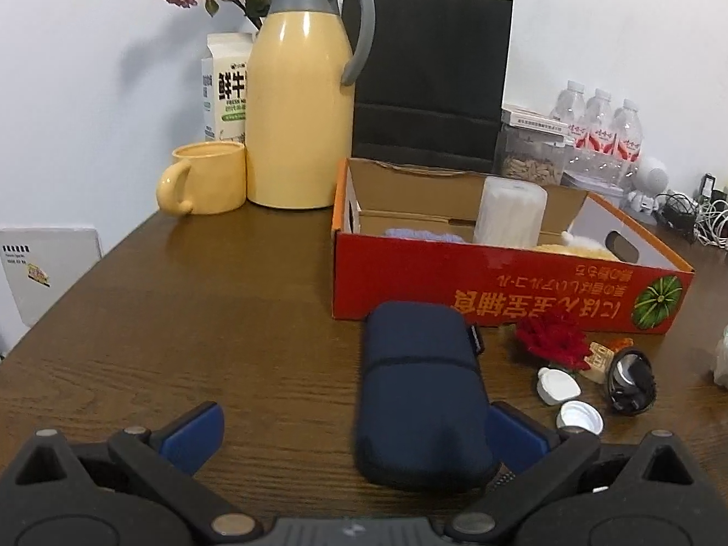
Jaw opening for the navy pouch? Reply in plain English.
Measured across, the navy pouch comes to 69 millimetres.

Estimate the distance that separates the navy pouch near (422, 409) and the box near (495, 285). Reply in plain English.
Straight-line distance, the navy pouch near (422, 409) to the box near (495, 285): 125 millimetres.

